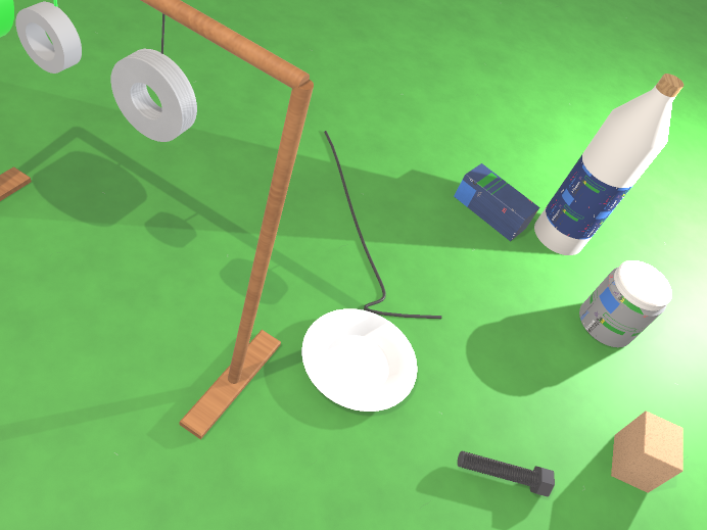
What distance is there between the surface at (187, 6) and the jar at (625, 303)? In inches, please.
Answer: around 27.8 inches
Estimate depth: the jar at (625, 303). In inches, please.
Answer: around 36.0 inches
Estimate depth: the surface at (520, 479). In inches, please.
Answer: around 30.5 inches
